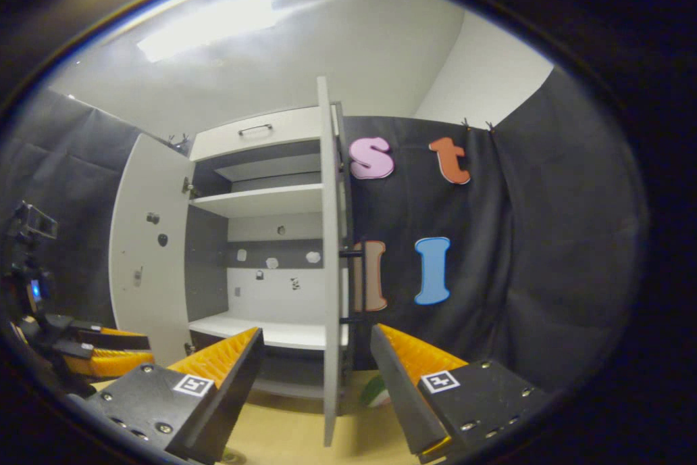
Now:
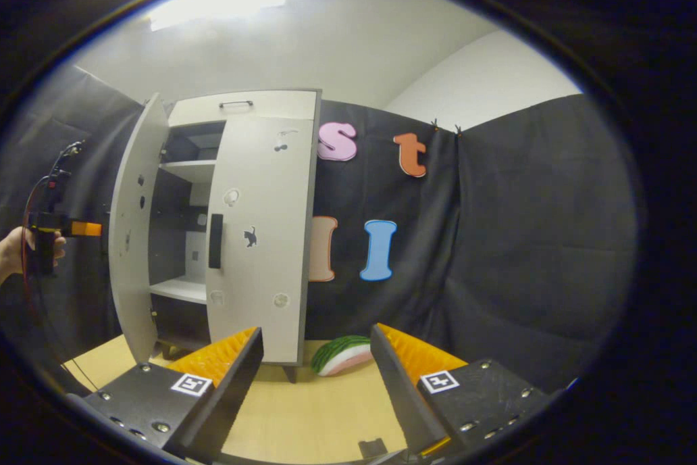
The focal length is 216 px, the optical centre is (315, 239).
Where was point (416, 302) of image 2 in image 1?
[478, 321]
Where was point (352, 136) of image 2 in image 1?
[385, 150]
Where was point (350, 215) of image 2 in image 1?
[398, 236]
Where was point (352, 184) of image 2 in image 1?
[396, 202]
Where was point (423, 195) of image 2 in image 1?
[472, 203]
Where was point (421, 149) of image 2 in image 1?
[459, 153]
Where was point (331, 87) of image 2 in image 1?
[352, 101]
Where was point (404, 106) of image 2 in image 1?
[432, 110]
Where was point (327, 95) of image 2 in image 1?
[350, 110]
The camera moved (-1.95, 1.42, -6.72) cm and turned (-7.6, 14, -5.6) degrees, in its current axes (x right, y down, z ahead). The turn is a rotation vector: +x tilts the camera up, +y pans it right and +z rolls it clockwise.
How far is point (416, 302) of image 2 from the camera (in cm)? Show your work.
Same point in image 1: (478, 321)
Lens distortion: too large to triangulate
Depth by eye ~ 103.0 cm
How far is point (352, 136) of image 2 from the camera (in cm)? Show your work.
Same point in image 1: (385, 150)
Lens distortion: too large to triangulate
Depth by eye ~ 91.6 cm
